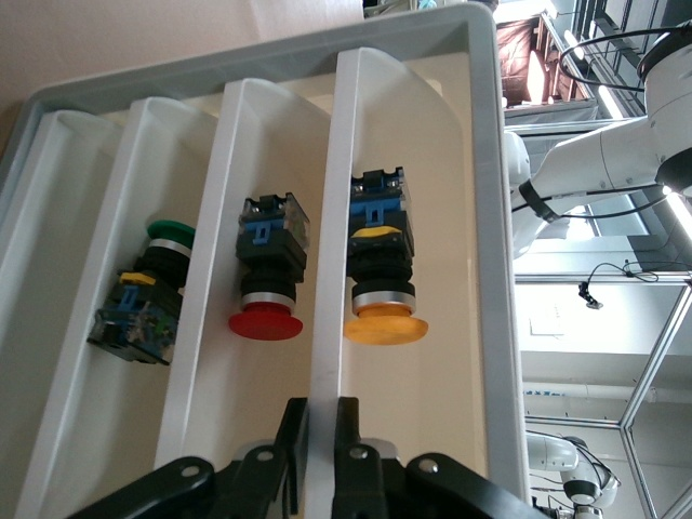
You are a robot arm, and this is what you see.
What's the distance between pixel (x=122, y=364) and pixel (x=546, y=190) (centimetres)?
roughly 58.3cm

What's the distance between pixel (x=300, y=137) and pixel (x=29, y=297) (centimetres)?
roughly 18.8cm

What's the distance between pixel (x=11, y=273) and pixel (x=455, y=83) (centimetres)?
roughly 27.1cm

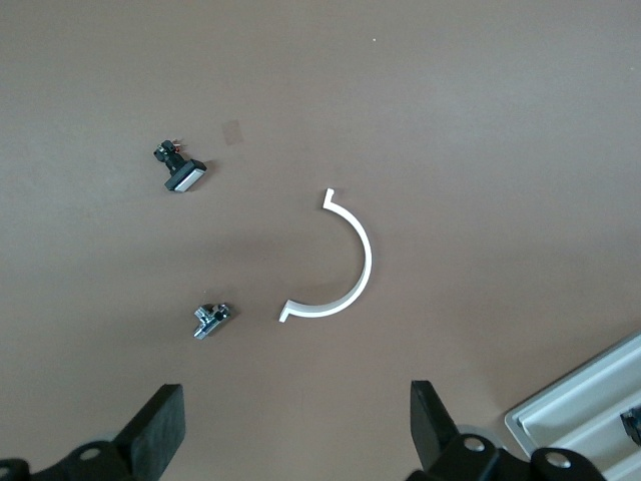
What's the distance between pixel (x=310, y=143) and pixel (x=551, y=277) (centimetres)?
roughly 37.6cm

What's the distance between pixel (x=364, y=39) and pixel (x=294, y=192) (centimetres)?
roughly 21.2cm

What's the distance between pixel (x=442, y=442) and pixel (x=48, y=86) (centimetres)?
roughly 62.4cm

